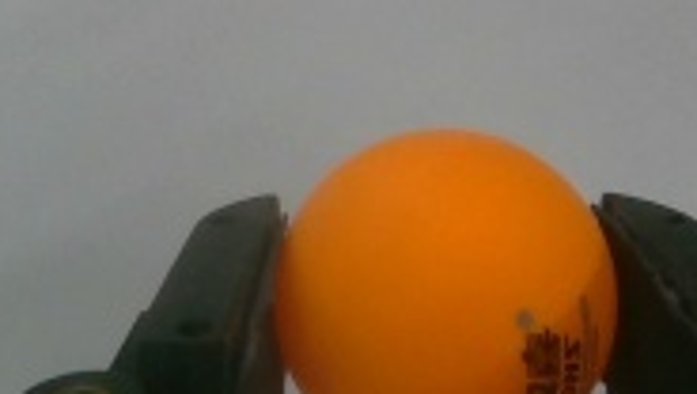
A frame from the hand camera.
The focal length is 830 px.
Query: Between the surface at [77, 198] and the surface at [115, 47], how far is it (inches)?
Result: 1.6 in
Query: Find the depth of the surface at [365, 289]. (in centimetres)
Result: 7.1 cm
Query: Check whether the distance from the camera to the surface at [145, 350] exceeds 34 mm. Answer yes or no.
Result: Yes
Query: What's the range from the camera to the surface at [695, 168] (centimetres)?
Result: 19.8 cm
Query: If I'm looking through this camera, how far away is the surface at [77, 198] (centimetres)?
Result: 16.5 cm
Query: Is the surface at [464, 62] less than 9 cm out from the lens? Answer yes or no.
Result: No
